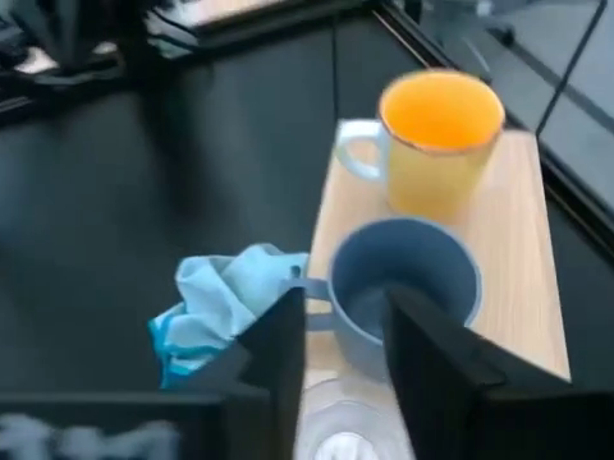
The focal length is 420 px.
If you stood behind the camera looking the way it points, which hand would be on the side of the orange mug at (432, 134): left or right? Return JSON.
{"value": "right"}

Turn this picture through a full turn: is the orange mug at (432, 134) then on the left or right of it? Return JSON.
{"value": "right"}

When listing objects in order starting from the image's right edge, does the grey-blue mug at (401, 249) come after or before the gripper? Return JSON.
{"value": "before"}

